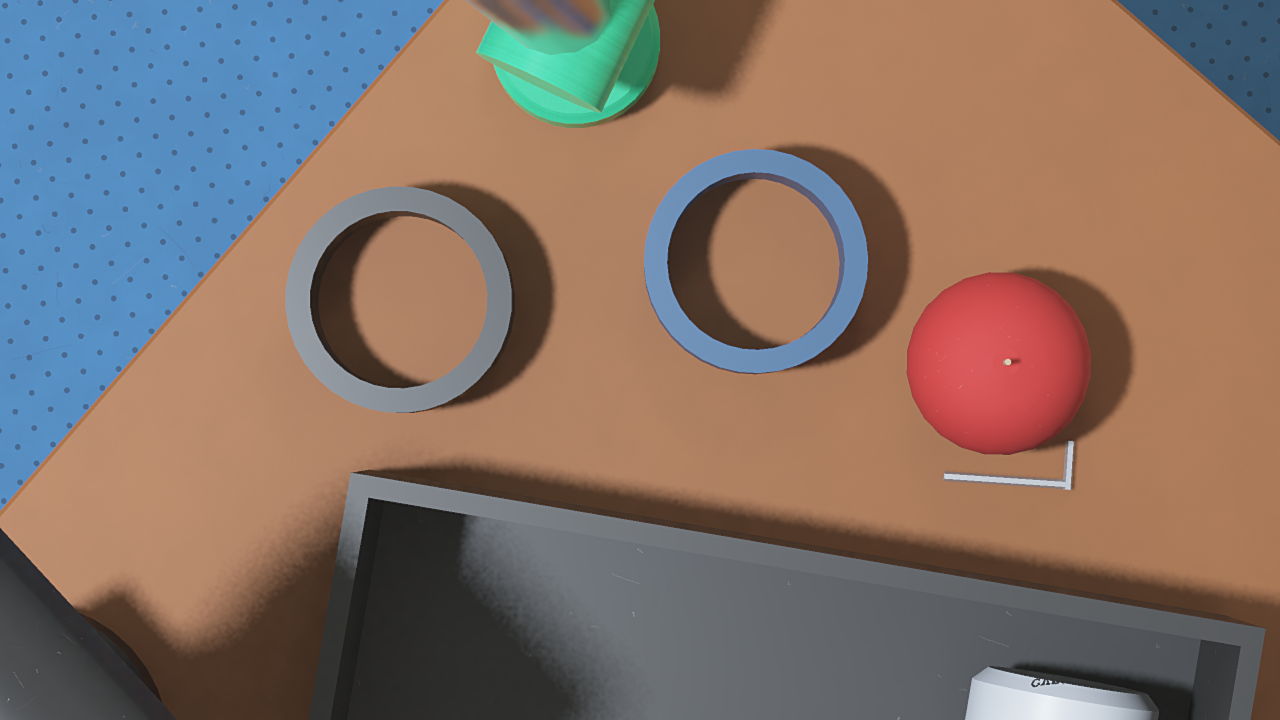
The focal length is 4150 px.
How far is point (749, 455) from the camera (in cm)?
182.0
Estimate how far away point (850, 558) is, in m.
1.70
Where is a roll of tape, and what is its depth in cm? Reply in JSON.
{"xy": [323, 251], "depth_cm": 177.3}
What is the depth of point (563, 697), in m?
1.82
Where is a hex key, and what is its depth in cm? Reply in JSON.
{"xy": [1020, 479], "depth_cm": 181.6}
